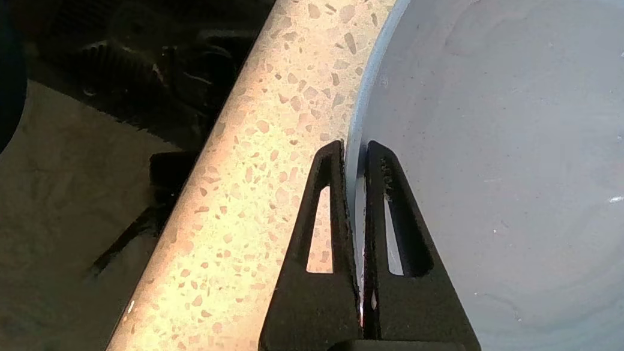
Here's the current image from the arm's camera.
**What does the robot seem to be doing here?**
Gripping the rim of a round object

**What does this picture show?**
It shows a black two-fingered gripper at the edge of a pale round object, next to a speckled cream surface with a dark area beyond it.

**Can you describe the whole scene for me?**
Two black gripper fingers with cut-out openings straddle the rim of a large, round, pale grey-blue object on the right. Beside it runs a brightly lit cream surface speckled with brownish chips. On the left, past the edge of that surface, is a dark area with some black shapes that are hard to make out.

**Compare the surface at column 581, row 155 with the surface at column 419, row 90: which one is closer to the camera?**
The surface at column 419, row 90

